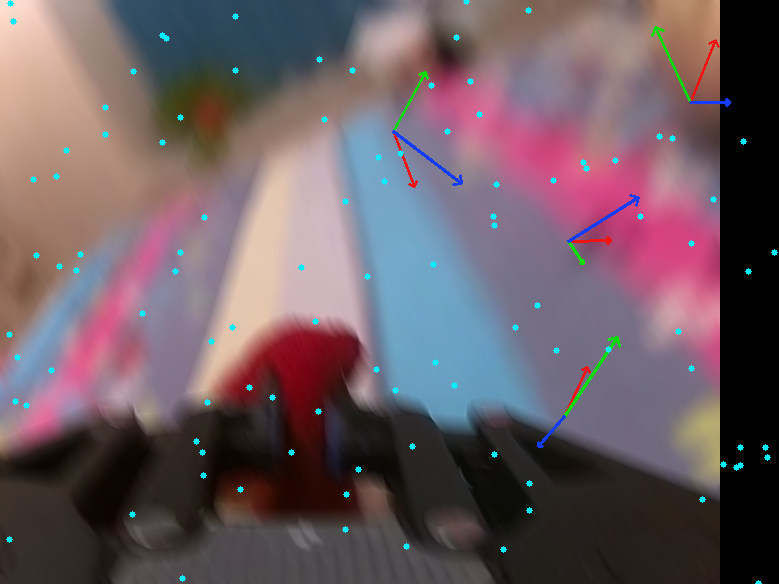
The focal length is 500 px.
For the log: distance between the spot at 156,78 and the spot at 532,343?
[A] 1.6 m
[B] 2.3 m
B
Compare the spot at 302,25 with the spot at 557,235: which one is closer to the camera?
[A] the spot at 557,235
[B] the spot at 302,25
A
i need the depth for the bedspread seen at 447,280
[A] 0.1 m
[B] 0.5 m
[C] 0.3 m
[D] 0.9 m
B
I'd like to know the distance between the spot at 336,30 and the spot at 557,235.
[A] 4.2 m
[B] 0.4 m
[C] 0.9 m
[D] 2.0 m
D
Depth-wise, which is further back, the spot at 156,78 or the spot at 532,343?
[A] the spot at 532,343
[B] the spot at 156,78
B
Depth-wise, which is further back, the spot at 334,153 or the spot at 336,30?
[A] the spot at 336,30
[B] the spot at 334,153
A
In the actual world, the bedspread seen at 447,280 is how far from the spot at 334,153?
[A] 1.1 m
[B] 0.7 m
B
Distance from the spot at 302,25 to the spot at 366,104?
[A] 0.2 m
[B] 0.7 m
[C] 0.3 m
B
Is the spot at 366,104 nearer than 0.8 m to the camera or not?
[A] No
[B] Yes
A
